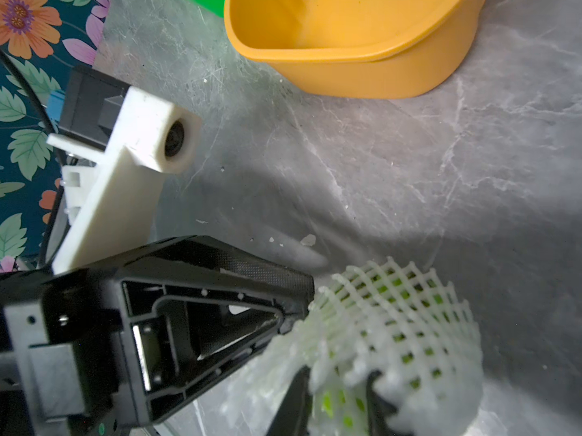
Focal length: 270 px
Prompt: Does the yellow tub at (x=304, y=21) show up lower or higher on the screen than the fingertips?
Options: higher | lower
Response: higher

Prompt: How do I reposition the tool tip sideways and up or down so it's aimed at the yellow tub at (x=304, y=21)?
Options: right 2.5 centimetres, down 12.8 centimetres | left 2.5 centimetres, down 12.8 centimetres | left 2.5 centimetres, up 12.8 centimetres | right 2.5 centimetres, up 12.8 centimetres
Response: left 2.5 centimetres, up 12.8 centimetres

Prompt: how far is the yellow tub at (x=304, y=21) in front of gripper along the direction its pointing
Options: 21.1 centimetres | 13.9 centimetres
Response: 21.1 centimetres

